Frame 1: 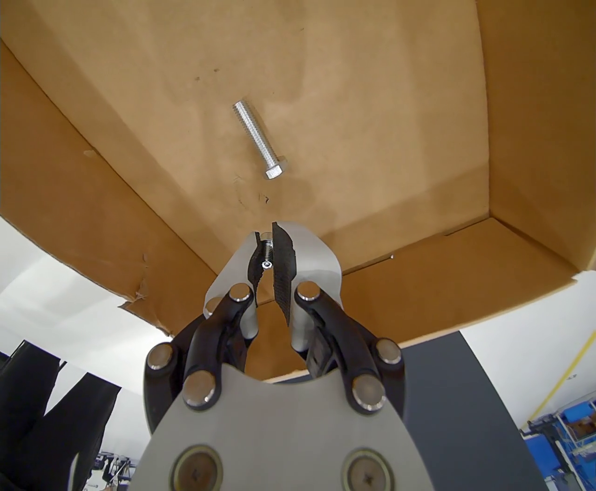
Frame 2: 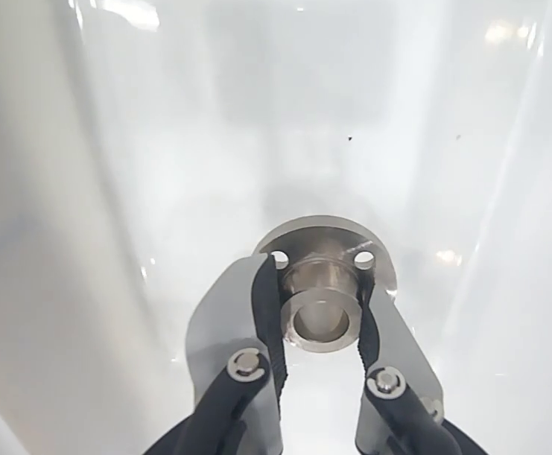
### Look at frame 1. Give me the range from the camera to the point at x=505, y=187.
126 millimetres.

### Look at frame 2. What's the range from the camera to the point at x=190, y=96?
154 millimetres.

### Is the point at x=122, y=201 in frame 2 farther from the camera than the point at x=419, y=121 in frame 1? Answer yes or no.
Yes.

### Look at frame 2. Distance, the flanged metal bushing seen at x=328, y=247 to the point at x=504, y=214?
94 millimetres.

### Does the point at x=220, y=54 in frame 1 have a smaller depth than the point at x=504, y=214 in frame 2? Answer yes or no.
Yes.

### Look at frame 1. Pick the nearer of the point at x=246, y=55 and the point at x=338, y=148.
The point at x=246, y=55.

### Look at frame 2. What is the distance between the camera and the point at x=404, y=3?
133 millimetres.

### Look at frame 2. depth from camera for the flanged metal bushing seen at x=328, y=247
126 millimetres.

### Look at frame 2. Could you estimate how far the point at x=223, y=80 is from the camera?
150 millimetres.

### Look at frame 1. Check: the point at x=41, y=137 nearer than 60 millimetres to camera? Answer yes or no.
No.

